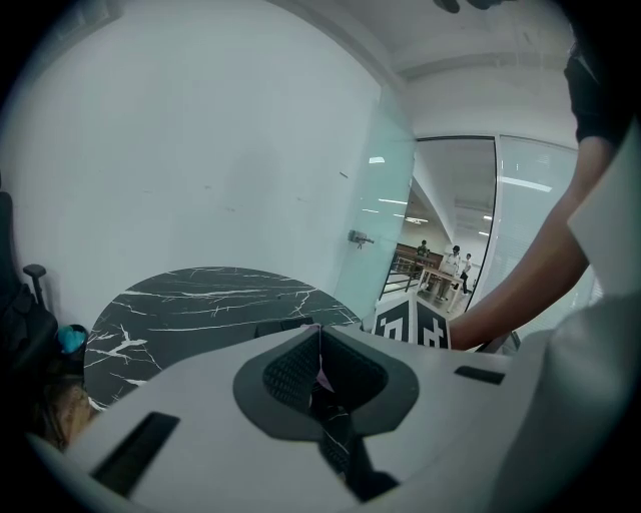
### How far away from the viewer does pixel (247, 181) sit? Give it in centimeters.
65.6cm

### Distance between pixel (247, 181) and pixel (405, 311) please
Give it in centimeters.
79.4cm

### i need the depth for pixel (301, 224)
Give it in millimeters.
891mm

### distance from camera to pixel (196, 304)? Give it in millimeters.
361mm

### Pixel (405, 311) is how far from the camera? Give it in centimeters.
13.2cm

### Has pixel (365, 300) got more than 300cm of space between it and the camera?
no

